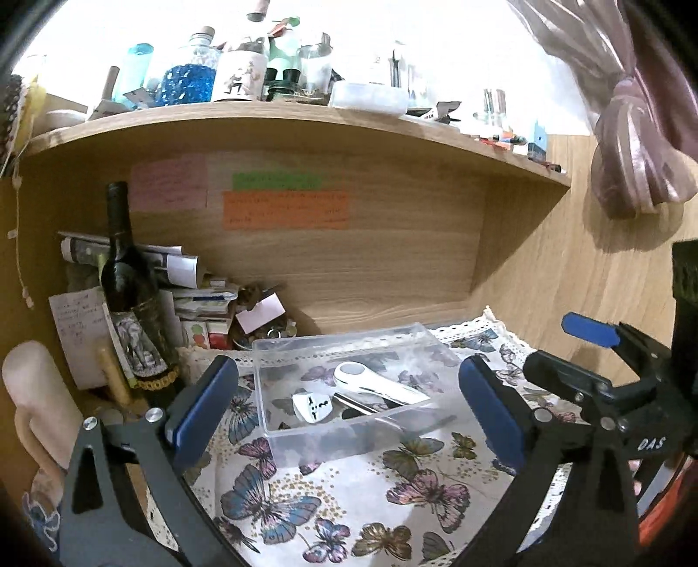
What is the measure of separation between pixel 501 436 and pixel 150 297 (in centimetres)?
31.6

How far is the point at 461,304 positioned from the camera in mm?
608

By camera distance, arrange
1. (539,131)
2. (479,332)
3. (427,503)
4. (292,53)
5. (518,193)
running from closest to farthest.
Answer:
(427,503) → (292,53) → (539,131) → (518,193) → (479,332)

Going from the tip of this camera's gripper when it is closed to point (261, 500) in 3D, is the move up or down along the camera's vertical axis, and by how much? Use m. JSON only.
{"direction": "down", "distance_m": 0.179}

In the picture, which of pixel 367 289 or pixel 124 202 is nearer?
pixel 124 202

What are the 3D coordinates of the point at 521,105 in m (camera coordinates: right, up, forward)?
(0.383, 0.389, 0.403)

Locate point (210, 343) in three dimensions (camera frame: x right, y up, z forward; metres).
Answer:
(-0.197, -0.088, 0.339)

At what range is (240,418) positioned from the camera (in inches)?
11.07

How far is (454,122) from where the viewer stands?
0.992 feet

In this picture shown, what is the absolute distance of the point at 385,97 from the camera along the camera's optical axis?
18.1cm

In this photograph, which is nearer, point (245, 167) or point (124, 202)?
point (124, 202)

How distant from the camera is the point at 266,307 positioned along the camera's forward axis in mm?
391

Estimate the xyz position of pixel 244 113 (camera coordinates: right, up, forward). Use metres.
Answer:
(-0.084, 0.135, 0.172)

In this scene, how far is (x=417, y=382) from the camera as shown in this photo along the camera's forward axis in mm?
386

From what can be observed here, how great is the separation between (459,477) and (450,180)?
1.651 feet

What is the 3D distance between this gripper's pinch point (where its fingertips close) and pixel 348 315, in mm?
393

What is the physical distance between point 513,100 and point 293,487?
0.773m

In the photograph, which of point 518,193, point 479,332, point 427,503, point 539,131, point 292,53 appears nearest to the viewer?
point 427,503

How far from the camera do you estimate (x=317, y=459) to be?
23.7cm

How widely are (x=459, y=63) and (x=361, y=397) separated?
692 mm

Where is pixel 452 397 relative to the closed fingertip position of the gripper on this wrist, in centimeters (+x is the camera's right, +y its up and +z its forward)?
(11.7, -9.6, 13.6)

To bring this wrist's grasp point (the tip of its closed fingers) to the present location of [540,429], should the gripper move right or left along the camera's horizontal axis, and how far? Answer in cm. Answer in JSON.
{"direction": "right", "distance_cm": 5.7}

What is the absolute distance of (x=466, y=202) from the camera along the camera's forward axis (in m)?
0.511

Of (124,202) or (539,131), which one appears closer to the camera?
(124,202)

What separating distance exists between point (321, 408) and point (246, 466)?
0.114 m

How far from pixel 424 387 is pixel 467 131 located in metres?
0.356

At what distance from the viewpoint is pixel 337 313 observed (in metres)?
0.513
